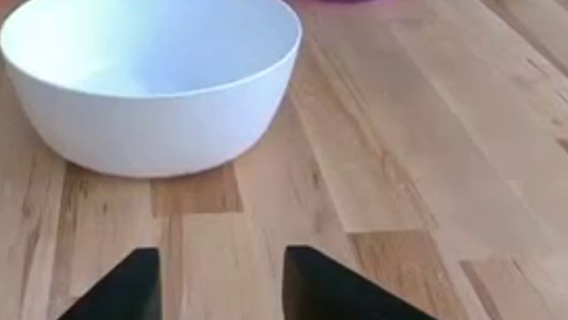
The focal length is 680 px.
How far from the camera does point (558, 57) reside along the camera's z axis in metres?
0.493

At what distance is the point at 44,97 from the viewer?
0.311 metres

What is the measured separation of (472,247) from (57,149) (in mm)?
207

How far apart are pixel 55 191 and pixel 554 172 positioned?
0.847ft

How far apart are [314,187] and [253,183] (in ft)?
0.100

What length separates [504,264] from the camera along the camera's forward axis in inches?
12.52

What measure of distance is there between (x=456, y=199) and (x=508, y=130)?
0.080 m

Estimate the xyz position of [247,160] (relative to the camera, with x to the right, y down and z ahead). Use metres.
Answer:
(-0.021, 0.000, 0.366)

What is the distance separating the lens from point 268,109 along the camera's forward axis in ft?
1.157

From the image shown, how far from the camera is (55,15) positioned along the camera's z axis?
15.15 inches

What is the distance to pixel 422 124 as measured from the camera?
0.409 metres

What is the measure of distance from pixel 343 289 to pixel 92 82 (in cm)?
34.6

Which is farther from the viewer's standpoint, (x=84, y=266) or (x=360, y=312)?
(x=84, y=266)

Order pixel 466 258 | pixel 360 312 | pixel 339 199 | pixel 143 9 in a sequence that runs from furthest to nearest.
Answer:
pixel 143 9 > pixel 339 199 > pixel 466 258 > pixel 360 312

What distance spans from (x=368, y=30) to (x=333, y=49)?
0.044 metres

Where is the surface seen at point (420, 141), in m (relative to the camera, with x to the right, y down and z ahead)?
(0.074, -0.011, 0.394)

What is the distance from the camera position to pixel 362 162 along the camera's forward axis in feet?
1.228

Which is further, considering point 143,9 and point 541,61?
point 541,61

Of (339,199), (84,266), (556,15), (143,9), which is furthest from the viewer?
(556,15)

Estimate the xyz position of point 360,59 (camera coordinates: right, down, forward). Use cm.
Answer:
(4.9, -6.8, 47.3)

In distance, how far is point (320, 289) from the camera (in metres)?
0.090

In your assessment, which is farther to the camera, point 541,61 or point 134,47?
point 541,61

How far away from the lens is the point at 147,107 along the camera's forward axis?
1.001 ft
